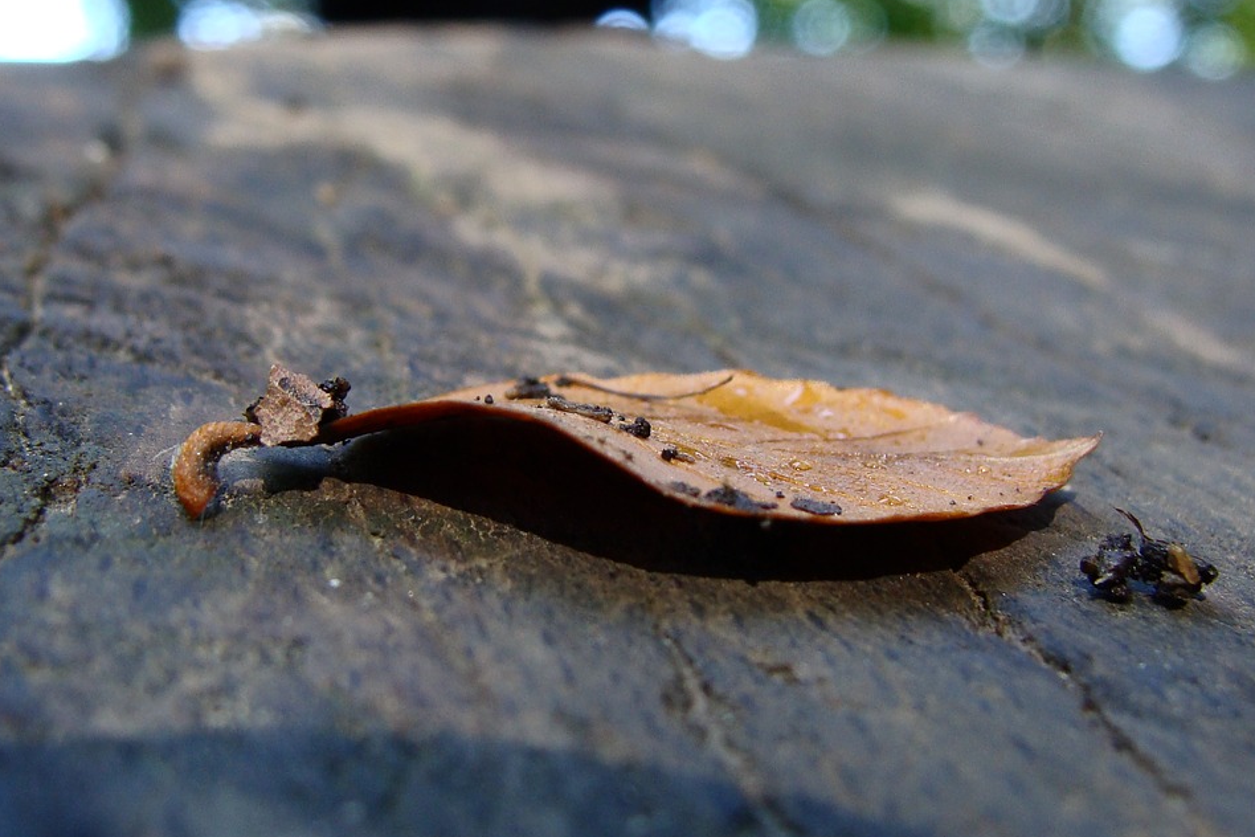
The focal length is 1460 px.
Based on the photo, the length of the dry leaf at (697, 440) is estimated at 2.4 in.
From the look of it, the small black debris at (1145, 568) is 3.9 in from the camera.
Measured point to point, the small black debris at (1145, 568) and the dry leaf at (697, 440) are 1.2 in apart.
The dry leaf at (697, 440) sits 4.0 in from the camera.
